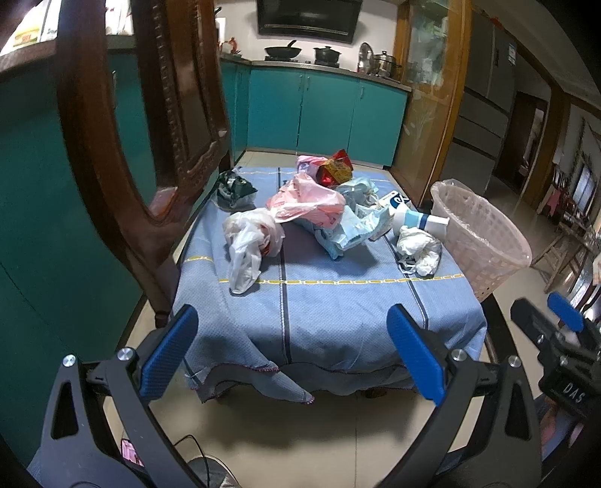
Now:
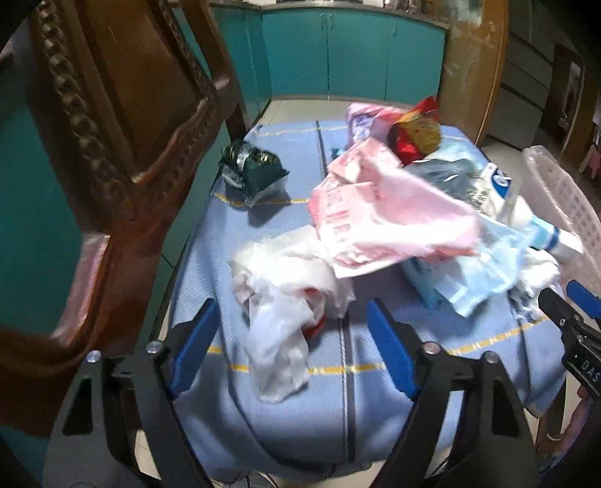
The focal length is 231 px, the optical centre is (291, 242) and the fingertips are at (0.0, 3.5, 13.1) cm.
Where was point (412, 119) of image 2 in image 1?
[330, 162]
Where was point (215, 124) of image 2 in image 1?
[217, 159]
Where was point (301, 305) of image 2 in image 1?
[259, 231]
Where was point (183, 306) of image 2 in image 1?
[194, 243]
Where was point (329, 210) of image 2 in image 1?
[275, 201]
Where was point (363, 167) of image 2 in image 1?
[294, 184]
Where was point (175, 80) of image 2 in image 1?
[202, 128]
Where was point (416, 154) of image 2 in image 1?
[332, 183]
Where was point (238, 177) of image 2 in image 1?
[228, 191]
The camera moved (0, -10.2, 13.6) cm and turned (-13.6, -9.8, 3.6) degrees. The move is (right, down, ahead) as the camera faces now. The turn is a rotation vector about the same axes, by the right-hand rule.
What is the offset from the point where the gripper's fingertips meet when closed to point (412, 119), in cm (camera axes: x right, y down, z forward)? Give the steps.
Match in image 1: (330, 162)
Lens distortion: too large to triangulate
Depth ≈ 16.6 cm
Right of the camera ≈ 11.0 cm
Down from the camera ≈ -11.2 cm
From the fingertips = (right, down, depth) - fingertips = (11.0, -11.2, 16.6) - (0.0, 3.5, 13.1) = (11.0, -14.7, 3.5) cm
Between the fingers? no
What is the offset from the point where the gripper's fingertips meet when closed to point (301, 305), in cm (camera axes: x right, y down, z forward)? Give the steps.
Match in image 1: (259, 231)
Lens distortion: small
Without the rotation = (259, 231) rotated by (13.6, 9.8, -3.6) degrees = (296, 175)
Shift in y = 175 - 305 = -130 px
Pixels from centre = 175 - 242 = -67 px
Depth = (focal length × move down - pixels from centre × move ahead) / shift = (231 × (-10.2) - (-67) × 13.6) / (-130) = (-2356.2 - (-911.2)) / (-130) = -1445 / (-130) = 11.1 cm
Right of the camera = (x - centre x) × depth / focal length = (301 - 291) × 11.1 / 231 = 0.5 cm
Down from the camera = (y - centre y) × depth / focal length = (305 - 242) × 11.1 / 231 = 3.0 cm
From the fingertips = (right, down, depth) - fingertips = (0.5, 3.0, 11.1) - (0.0, 3.5, 13.1) = (0.5, -0.5, -2.0) cm
Between the fingers? yes
